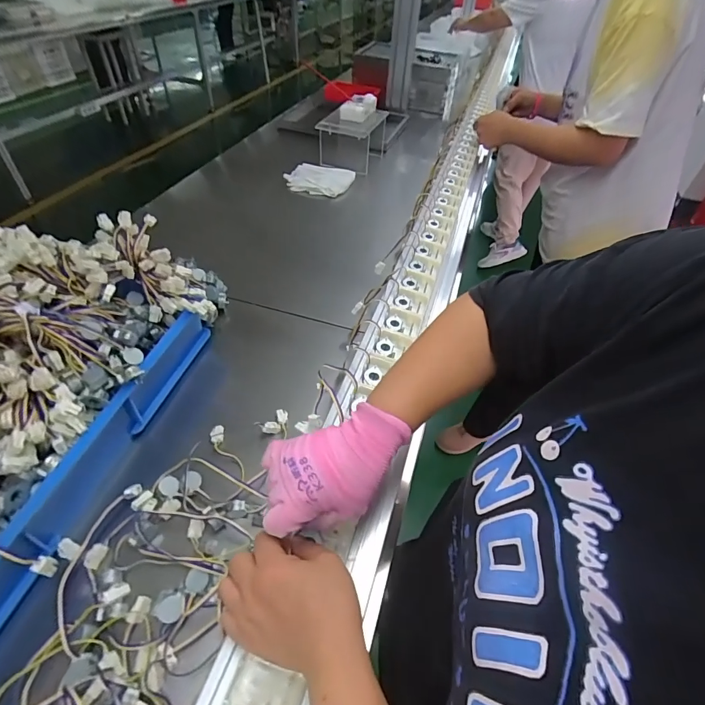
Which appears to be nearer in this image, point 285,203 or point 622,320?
point 622,320

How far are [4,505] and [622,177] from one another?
4.108ft

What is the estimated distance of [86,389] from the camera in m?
0.51

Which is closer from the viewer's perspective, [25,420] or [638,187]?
[25,420]

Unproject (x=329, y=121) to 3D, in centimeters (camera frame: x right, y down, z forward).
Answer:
(-6.5, -66.7, 118.8)

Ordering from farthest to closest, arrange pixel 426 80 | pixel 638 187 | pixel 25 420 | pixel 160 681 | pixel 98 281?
pixel 426 80
pixel 638 187
pixel 98 281
pixel 25 420
pixel 160 681

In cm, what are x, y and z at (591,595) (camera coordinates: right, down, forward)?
(10.7, 10.9, 17.6)

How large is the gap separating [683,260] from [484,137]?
990 mm

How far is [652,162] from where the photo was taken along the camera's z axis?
3.006ft

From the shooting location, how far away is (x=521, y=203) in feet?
7.20

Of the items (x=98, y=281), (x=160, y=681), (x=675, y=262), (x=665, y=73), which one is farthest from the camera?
(x=665, y=73)

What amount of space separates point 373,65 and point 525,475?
1846mm

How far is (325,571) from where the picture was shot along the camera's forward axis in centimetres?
29.7

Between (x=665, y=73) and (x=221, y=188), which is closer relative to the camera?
(x=665, y=73)

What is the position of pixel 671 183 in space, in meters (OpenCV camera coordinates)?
(0.780, -0.413, 0.965)

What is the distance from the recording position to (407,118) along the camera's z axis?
158.2 centimetres

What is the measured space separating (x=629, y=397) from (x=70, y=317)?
2.001 feet

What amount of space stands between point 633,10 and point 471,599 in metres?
0.99

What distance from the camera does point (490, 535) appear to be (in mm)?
241

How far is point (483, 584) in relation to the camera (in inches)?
8.96

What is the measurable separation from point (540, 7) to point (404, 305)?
1.93m

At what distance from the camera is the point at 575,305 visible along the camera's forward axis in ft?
0.88

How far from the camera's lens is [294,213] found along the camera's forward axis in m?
1.42
